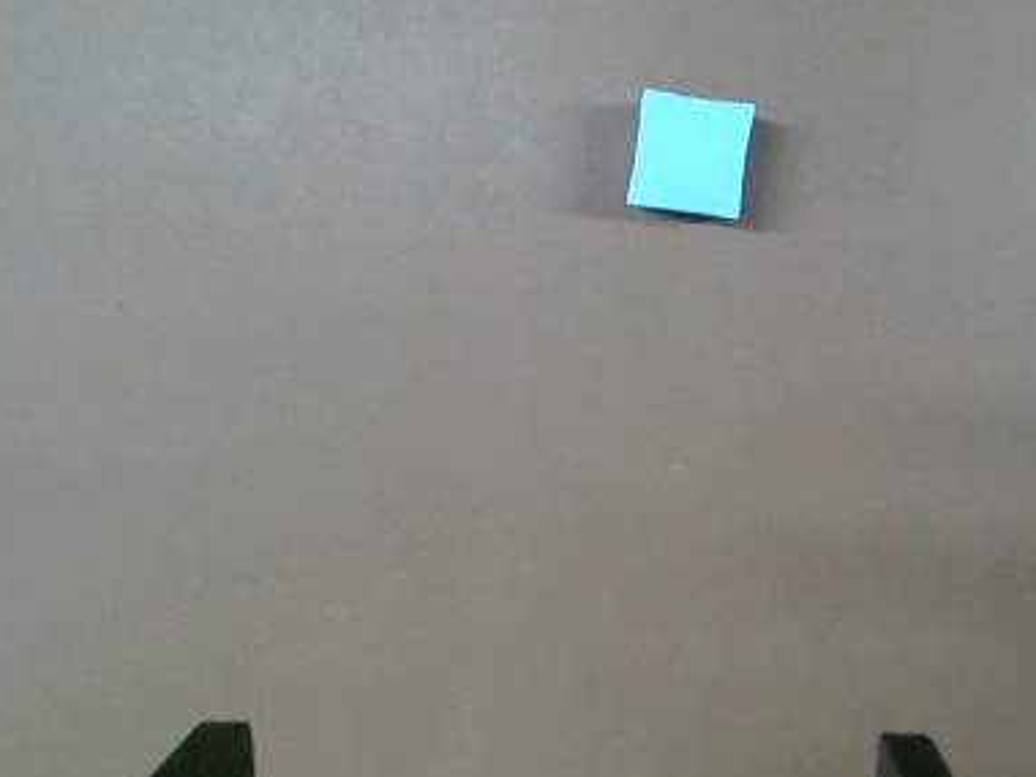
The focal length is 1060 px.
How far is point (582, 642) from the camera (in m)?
0.659
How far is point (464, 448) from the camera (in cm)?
64.3
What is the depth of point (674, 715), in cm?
66.3
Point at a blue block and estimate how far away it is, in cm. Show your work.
Position in the image: (693, 137)
Opposite edges: (683, 210), (699, 99)
Size in pixels = √((699 - 683)² + (210 - 99)²) = 112 px
Real size ≈ 5.7 cm
Distance = focal length · real size / size in pixels = 1060 · 5.7 / 112 = 53.9 cm
